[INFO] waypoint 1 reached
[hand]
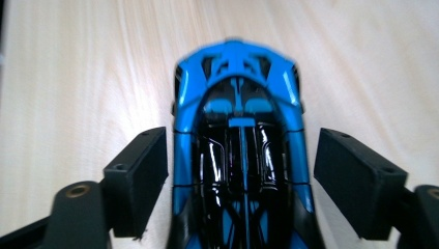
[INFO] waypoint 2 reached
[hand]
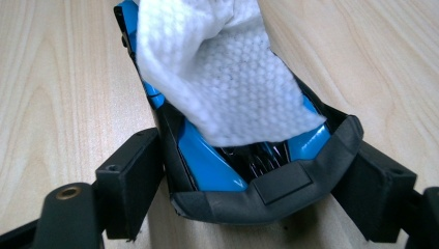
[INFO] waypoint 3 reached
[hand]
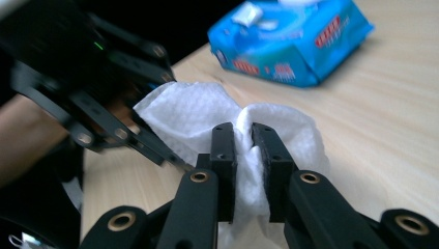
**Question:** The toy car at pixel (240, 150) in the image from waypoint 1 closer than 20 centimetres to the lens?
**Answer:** Yes

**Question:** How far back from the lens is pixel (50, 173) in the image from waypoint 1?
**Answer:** 12.3 centimetres from the camera.

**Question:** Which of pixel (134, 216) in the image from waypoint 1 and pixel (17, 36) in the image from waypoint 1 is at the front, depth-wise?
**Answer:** Looks like pixel (134, 216) in the image from waypoint 1.

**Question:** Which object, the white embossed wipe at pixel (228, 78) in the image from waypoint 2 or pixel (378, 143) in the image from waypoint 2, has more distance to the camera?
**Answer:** Pixel (378, 143) in the image from waypoint 2 is further.

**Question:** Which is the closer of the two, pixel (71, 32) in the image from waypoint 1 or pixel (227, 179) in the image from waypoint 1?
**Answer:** Pixel (227, 179) in the image from waypoint 1 sits closer.

